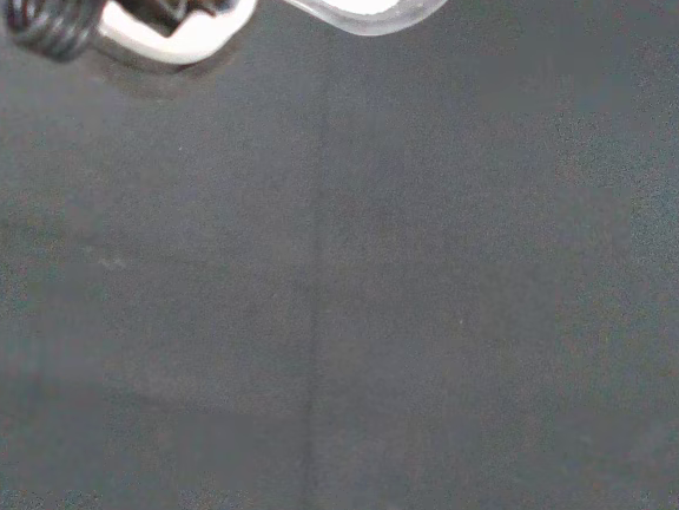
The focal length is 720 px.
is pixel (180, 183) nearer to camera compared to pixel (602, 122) yes
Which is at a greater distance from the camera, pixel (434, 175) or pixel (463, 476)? pixel (434, 175)
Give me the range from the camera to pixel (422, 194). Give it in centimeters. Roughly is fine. approximately 43 cm
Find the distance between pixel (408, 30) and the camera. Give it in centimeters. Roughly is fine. approximately 49 cm
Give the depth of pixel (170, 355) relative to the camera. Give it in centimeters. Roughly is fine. approximately 33 cm
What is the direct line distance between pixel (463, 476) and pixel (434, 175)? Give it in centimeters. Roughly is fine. approximately 18 cm
